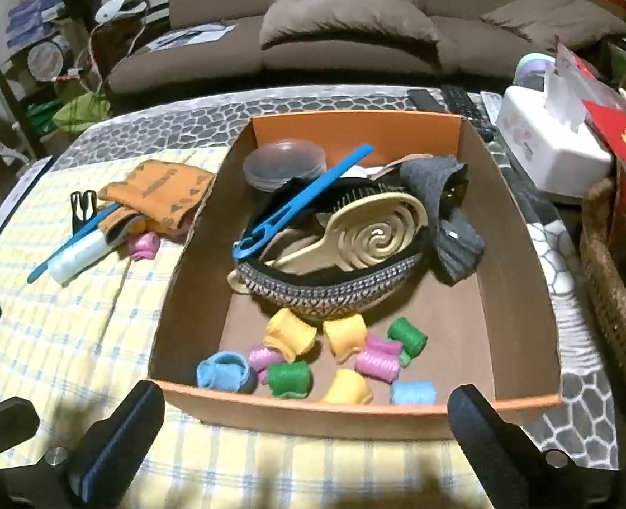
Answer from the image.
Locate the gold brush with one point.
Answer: [370, 236]
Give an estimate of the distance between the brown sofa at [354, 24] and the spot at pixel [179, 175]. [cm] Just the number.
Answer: 78.2
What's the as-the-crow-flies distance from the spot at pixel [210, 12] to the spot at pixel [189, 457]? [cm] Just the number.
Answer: 170.7
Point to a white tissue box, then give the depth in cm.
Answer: [555, 147], 31.7 cm
